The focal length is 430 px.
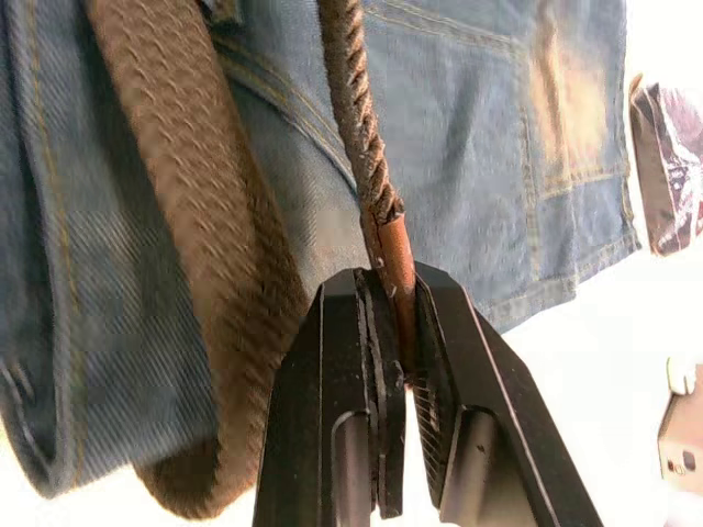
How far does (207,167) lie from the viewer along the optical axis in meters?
0.10

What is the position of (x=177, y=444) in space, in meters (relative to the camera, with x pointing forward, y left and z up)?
(0.110, 0.044, -0.047)

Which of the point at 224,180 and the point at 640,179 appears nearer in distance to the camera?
the point at 224,180

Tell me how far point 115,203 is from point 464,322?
87 mm

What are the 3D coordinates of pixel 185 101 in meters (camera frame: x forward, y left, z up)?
(0.101, 0.039, 0.037)

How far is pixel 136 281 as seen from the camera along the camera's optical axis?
0.11 m

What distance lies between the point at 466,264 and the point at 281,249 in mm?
133

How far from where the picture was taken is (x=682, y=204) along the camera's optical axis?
1.532 feet

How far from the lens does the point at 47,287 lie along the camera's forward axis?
100mm

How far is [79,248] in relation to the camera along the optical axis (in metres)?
0.10

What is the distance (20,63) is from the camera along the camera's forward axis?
9.6cm

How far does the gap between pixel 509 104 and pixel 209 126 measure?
207 millimetres

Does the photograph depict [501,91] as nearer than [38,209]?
No

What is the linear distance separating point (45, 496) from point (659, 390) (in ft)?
1.95

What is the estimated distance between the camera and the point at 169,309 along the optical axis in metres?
0.11

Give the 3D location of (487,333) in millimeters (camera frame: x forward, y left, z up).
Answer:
(70, -22, -12)

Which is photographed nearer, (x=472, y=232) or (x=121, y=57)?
(x=121, y=57)

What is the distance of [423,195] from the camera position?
19.7 cm

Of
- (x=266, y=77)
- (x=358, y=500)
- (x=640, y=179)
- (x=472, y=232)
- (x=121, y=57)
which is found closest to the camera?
(x=358, y=500)

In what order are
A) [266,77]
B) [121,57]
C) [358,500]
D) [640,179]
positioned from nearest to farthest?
[358,500]
[121,57]
[266,77]
[640,179]

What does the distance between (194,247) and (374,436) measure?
0.191ft

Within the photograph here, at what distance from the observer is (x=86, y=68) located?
10.3 centimetres

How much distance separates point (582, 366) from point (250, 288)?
1.099 feet
